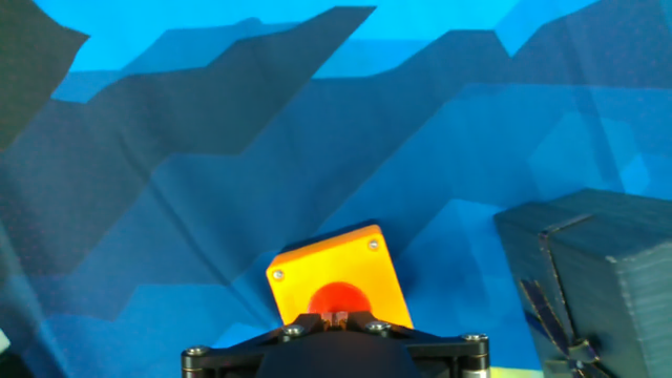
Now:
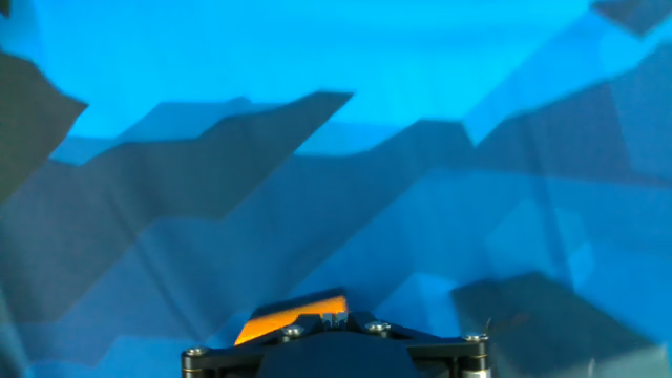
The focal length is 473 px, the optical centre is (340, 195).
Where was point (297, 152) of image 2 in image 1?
[316, 76]
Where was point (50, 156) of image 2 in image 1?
[52, 96]
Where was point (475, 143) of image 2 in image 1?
[510, 54]
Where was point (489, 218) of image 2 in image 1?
[528, 137]
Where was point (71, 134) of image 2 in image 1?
[73, 70]
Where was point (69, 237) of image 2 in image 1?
[78, 182]
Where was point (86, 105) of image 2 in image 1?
[87, 37]
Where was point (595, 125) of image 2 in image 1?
[640, 27]
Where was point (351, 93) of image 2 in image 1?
[372, 7]
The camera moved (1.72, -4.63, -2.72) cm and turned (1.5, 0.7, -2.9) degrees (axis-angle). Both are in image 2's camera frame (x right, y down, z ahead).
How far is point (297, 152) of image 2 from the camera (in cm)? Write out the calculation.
Same point in image 1: (316, 76)
Lens distortion: small
Corrected for the turn = (316, 76) rotated by (-1.5, -0.7, 2.9) degrees = (316, 88)
Shift in y = 88 - 152 = -64 px
Pixels from centre = 88 - 195 = -107 px
Depth = (focal length * move down - pixels from centre * move ahead) / shift = (473 * (-4.63) - (-107) * (-2.72)) / (-64) = (-2189.99 - 291.04) / (-64) = -2481.03 / (-64) = 38.8 cm
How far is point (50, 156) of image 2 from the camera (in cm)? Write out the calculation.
Same point in image 1: (52, 96)
Lens distortion: small
Corrected for the turn = (52, 96) rotated by (-1.5, -0.7, 2.9) degrees = (51, 94)
Shift in y = 94 - 156 = -62 px
Pixels from centre = 94 - 195 = -101 px
Depth = (focal length * move down - pixels from centre * move ahead) / shift = (473 * (-4.63) - (-101) * (-2.72)) / (-62) = (-2189.99 - 274.72) / (-62) = -2464.71 / (-62) = 39.8 cm
